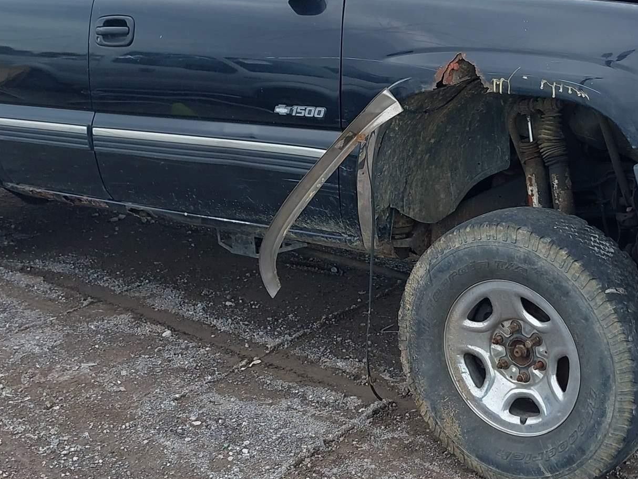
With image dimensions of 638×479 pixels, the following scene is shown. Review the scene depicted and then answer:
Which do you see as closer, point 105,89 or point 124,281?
point 105,89

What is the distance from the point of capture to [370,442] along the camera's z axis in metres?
3.45

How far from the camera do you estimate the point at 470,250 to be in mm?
3005

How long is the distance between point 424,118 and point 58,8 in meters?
1.79

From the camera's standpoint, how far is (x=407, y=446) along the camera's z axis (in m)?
3.41

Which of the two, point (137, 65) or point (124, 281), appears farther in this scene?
point (124, 281)

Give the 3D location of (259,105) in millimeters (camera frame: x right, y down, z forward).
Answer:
(-205, -468, 3538)

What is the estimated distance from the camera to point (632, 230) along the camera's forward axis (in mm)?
3364

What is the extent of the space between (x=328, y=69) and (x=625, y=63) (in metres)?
1.05

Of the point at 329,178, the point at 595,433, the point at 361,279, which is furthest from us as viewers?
the point at 361,279

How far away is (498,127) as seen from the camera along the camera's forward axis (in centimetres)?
331

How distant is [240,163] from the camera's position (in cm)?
364

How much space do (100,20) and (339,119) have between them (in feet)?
4.14

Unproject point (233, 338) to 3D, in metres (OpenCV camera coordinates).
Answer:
(-0.35, 0.41, 4.37)

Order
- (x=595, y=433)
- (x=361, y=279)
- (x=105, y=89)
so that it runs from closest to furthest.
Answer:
1. (x=595, y=433)
2. (x=105, y=89)
3. (x=361, y=279)

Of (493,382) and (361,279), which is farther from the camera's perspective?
(361,279)

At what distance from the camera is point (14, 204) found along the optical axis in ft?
22.2

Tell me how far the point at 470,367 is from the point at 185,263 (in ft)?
8.17

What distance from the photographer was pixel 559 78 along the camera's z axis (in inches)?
108

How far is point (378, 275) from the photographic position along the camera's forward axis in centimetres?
431

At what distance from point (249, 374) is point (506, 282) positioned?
4.58 feet

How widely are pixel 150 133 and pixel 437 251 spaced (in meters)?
1.36

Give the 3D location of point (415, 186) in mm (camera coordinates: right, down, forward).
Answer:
(327, -177, 3387)
